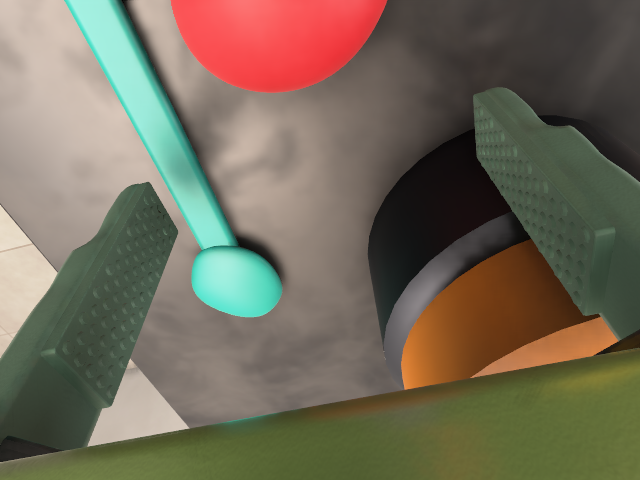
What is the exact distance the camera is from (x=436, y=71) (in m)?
0.152

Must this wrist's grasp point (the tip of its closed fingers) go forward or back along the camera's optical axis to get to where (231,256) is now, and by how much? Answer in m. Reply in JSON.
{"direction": "forward", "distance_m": 0.043}

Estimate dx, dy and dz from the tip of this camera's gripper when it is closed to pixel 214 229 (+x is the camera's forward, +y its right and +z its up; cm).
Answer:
(3.8, -4.1, -1.9)

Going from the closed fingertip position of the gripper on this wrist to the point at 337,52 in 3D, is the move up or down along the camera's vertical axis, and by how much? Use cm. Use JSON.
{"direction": "up", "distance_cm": 2.1}

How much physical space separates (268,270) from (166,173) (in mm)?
59

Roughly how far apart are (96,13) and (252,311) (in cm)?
13.0

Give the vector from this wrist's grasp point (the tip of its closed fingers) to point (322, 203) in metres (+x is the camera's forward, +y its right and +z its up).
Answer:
(0.039, 0.004, -0.008)

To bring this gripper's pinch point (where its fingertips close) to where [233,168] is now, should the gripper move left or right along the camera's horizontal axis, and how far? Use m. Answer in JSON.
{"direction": "left", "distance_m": 0.031}

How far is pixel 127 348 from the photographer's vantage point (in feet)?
0.374

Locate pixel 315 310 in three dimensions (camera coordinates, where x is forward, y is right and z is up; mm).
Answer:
(222, -2, -36)

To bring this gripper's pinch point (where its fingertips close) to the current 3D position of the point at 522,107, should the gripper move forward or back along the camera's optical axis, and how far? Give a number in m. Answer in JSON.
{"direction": "back", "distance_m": 0.029}

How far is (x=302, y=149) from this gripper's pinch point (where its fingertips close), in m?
0.027

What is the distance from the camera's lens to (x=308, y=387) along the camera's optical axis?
262mm

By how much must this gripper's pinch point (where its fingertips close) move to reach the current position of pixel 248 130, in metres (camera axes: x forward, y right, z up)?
(0.019, -0.024, 0.017)

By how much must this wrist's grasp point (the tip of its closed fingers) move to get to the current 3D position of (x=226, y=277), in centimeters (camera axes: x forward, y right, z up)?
(4.8, -3.8, -3.9)

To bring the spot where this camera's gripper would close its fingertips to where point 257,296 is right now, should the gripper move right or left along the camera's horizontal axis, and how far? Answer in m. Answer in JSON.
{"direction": "left", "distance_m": 0.026}

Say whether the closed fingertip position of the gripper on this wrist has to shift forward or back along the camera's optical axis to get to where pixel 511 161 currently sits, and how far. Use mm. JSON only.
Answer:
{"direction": "back", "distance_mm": 36}

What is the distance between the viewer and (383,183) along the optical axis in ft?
0.585

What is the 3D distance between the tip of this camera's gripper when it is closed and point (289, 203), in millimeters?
41
